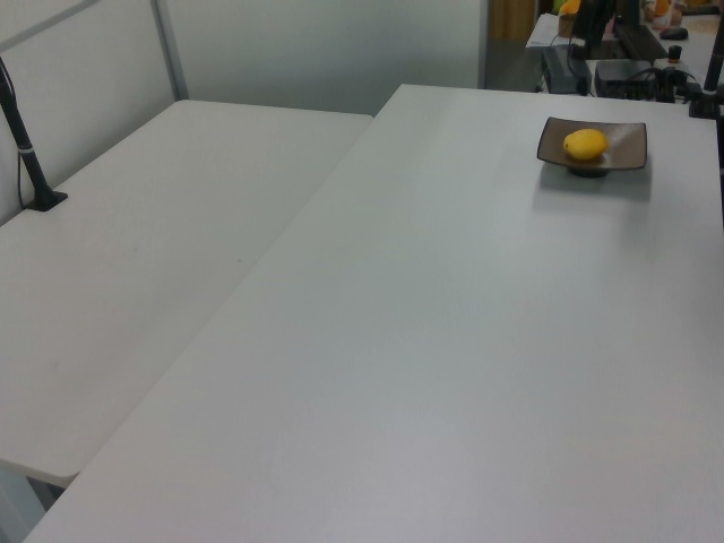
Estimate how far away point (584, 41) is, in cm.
115.0
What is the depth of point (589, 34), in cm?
114.1
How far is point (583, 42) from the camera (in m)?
1.152
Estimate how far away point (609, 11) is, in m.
1.183
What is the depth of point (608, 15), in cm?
119.3
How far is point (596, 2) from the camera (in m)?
1.100
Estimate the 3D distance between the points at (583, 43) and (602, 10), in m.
0.058
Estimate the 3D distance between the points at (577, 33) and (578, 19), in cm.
2.1
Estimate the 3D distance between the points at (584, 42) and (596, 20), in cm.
3.8
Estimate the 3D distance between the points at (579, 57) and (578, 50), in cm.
1.2
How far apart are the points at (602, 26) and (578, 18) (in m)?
0.123
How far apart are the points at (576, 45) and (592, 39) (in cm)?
10.1
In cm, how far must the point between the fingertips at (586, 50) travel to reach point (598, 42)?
4.5
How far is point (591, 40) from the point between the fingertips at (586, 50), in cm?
4.5
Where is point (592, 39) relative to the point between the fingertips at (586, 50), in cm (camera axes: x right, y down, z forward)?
1.9, -2.9, 2.8
